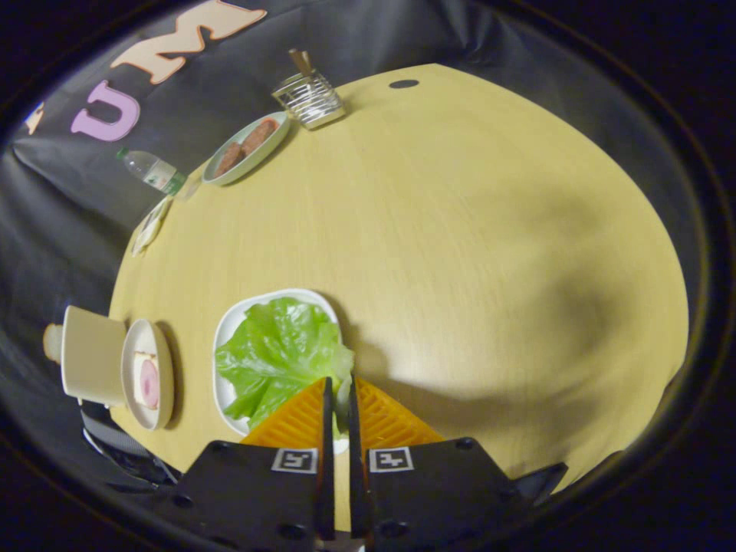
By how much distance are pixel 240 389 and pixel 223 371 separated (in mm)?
24

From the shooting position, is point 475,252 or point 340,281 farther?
point 340,281

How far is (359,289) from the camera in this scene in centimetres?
19.0

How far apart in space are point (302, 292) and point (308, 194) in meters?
0.146

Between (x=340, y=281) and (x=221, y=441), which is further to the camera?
(x=340, y=281)

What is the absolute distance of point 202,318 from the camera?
0.825 feet

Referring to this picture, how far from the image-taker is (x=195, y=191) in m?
0.448

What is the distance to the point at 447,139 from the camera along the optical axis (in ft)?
0.750

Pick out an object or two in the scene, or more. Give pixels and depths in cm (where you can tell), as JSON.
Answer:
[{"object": "worktop", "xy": [460, 229], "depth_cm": 18.0}, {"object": "white tray", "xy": [225, 337]}]

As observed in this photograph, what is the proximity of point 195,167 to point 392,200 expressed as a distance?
2.613 feet

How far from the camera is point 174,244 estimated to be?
0.376m

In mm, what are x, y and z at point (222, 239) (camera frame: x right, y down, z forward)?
(-196, -59, 299)

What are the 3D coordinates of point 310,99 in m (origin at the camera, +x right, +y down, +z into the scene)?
(-0.080, -0.319, 0.291)

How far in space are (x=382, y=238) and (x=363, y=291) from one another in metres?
0.053

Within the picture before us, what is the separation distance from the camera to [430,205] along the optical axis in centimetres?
20.0

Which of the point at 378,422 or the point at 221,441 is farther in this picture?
the point at 378,422

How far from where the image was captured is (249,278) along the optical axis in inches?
9.59

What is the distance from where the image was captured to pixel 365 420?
94 millimetres
